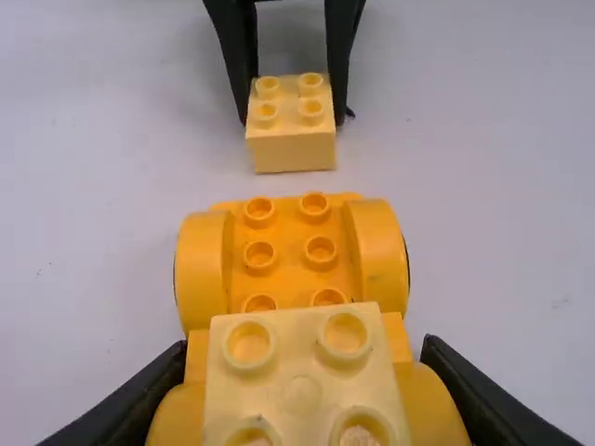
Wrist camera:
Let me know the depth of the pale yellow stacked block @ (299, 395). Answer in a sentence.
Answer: The scene depth at the pale yellow stacked block @ (299, 395) is 60 millimeters.
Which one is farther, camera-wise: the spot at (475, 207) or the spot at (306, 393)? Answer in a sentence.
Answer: From the camera's viewpoint, the farther of the spot at (475, 207) and the spot at (306, 393) is the spot at (475, 207).
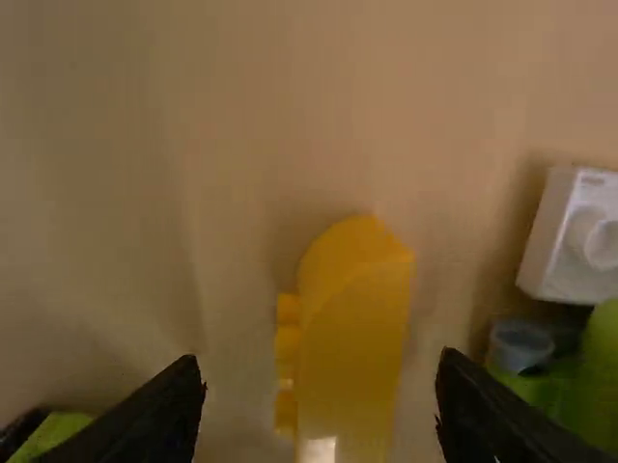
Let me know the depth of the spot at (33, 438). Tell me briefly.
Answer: The scene depth at the spot at (33, 438) is 94 millimeters.
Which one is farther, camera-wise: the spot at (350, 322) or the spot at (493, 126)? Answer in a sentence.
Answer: From the camera's viewpoint, the farther of the spot at (350, 322) and the spot at (493, 126) is the spot at (493, 126).
